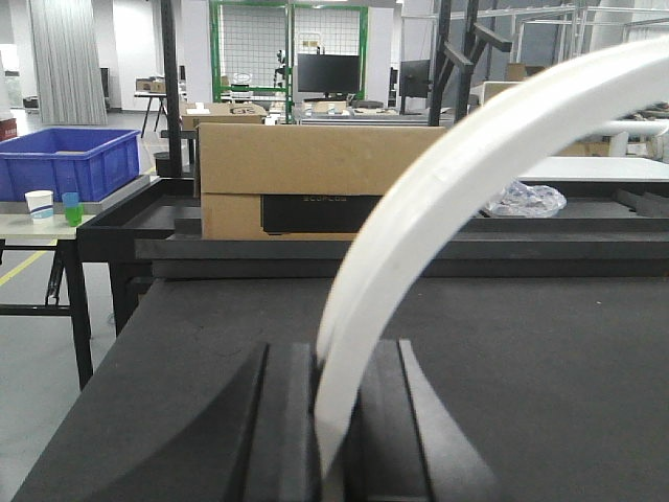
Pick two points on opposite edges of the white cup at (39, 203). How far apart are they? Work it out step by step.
Real span ≈ 8.6 cm
Edges: (39, 190), (39, 223)
Apparent span = 223 - 190 = 33 px
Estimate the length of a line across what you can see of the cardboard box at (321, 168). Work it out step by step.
Real span ≈ 21.2 cm
Edges: (320, 239), (322, 127)
Apparent span = √((322 - 320)² + (239 - 127)²) = 112 px
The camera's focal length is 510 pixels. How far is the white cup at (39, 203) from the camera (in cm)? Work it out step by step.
Distance from the camera = focal length · real span / apparent span = 510 · 8.6 / 33 = 132.9 cm
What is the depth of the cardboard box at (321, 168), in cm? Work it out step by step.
Distance from the camera = focal length · real span / apparent span = 510 · 21.2 / 112 = 96.5 cm
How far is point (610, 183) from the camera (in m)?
2.028
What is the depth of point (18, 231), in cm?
132.4
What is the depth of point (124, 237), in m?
1.320
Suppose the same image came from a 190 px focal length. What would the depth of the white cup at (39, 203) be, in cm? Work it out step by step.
Distance from the camera = focal length · real span / apparent span = 190 · 8.6 / 33 = 49.5 cm
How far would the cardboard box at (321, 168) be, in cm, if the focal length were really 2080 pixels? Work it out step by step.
Distance from the camera = focal length · real span / apparent span = 2080 · 21.2 / 112 = 393.7 cm
